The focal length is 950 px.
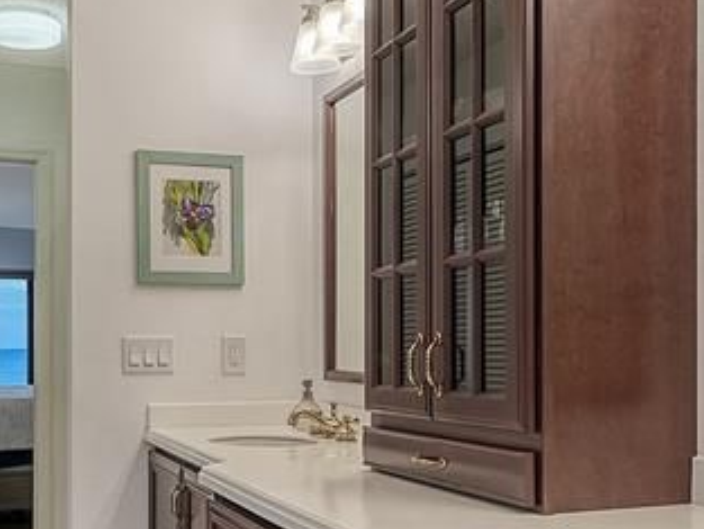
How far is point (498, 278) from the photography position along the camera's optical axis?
5.47ft

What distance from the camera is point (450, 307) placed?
179 cm

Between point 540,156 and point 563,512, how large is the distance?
0.57m

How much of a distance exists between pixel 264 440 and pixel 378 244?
1.04 meters

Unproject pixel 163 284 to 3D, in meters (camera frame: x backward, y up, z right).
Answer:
(-3.14, -0.08, -0.64)

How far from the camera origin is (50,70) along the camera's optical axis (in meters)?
4.34

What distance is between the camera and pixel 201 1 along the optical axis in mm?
3296

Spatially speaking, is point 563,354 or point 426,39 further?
point 426,39

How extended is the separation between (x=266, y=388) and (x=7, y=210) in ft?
19.6

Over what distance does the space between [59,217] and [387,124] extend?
2.49m

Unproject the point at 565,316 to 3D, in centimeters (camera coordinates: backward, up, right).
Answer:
(-157, -9, 34)

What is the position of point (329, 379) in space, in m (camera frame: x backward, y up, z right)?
(-3.10, -0.39, -0.08)

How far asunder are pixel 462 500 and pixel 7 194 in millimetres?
6775

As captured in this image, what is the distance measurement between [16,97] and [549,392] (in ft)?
11.0

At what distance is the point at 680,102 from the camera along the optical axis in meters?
1.73

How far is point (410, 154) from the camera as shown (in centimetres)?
195

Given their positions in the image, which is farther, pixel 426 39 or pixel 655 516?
pixel 426 39

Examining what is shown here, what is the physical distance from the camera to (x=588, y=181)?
1.62m

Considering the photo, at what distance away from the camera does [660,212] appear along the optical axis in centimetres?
169

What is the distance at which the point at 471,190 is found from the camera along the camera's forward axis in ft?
5.73
